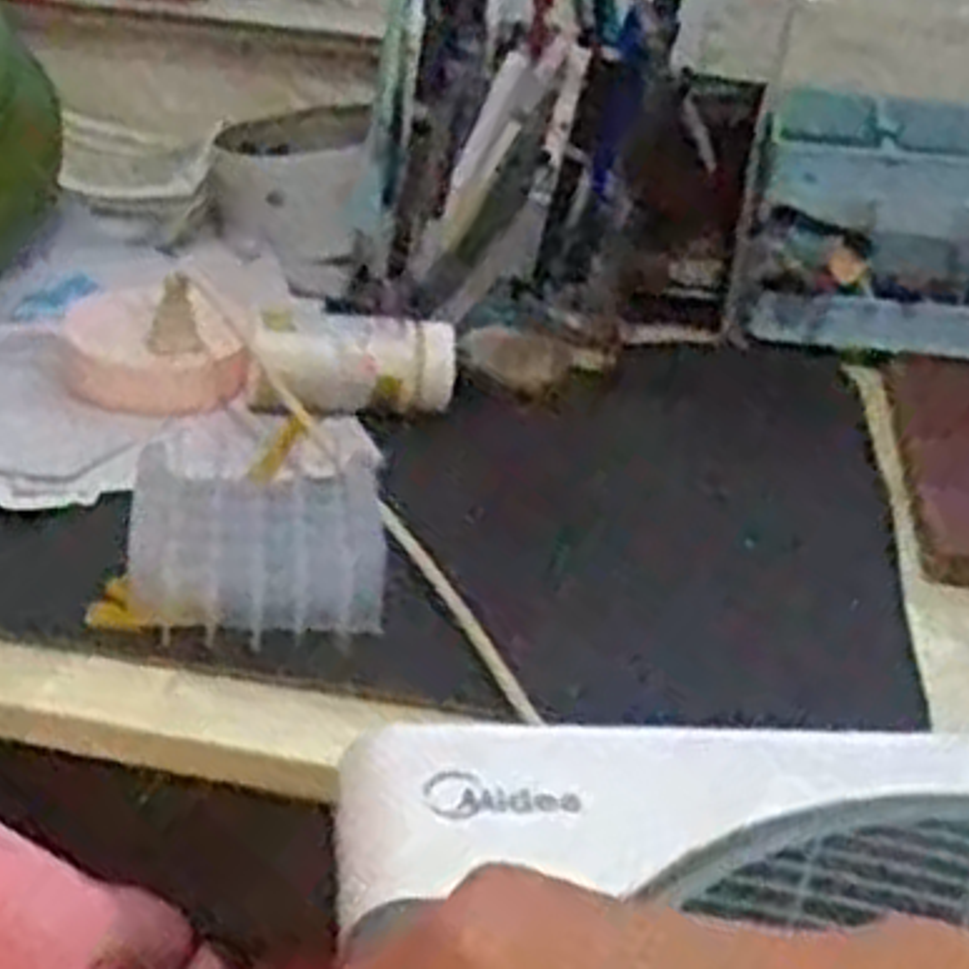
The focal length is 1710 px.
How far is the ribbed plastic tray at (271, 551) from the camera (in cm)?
73.4
